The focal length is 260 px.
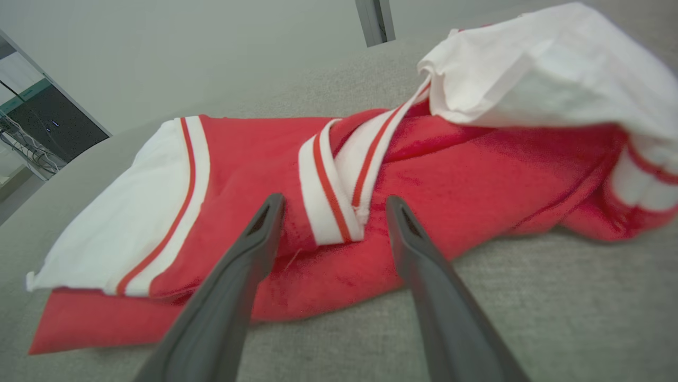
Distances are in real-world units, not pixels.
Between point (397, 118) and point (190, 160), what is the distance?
0.455 ft

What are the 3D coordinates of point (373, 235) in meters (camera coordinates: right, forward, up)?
(0.014, 0.105, -0.019)

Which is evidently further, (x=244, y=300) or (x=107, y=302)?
(x=107, y=302)

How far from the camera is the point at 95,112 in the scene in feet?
2.75

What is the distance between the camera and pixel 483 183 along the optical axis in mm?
100

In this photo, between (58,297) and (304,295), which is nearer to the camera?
(304,295)

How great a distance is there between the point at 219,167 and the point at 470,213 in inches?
5.68

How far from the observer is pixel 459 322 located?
6.0cm

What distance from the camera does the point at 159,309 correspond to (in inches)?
4.46

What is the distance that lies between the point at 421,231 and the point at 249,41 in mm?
674

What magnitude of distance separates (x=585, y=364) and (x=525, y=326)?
0.02m

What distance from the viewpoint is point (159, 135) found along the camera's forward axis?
0.20 m

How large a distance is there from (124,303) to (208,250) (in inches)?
2.04

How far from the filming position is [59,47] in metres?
0.67

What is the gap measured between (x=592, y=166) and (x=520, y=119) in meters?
0.03

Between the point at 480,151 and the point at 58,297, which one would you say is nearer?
the point at 480,151

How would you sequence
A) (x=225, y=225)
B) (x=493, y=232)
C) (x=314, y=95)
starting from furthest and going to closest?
1. (x=314, y=95)
2. (x=225, y=225)
3. (x=493, y=232)

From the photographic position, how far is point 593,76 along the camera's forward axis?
0.235 feet

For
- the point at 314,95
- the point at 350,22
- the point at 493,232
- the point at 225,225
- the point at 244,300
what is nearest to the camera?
the point at 244,300

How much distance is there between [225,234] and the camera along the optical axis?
114mm

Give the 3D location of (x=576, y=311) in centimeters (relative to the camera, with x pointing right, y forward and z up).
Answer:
(7.6, 7.8, -3.9)

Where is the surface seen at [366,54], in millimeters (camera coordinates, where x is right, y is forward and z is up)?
(31, 282, 145)

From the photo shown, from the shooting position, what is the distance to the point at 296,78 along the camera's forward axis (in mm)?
298
